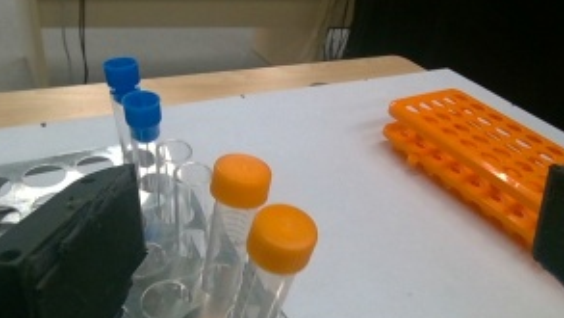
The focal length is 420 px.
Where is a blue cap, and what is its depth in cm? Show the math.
Position in the image: (139, 101)
Endpoints: (138, 90), (147, 142)
Apparent size = sqrt((147 - 138)^2 + (142 - 90)^2) = 53 px
True size ≈ 2.3 cm
Depth = focal length * true size / apparent size = 420 * 2.3 / 53 = 18.2 cm
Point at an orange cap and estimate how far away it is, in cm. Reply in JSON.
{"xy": [282, 241], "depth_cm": 12.4}
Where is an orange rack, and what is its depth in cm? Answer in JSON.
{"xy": [474, 149], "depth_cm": 37.5}
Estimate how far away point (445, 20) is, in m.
1.381
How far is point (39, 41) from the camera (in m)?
1.413
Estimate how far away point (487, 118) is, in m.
0.439
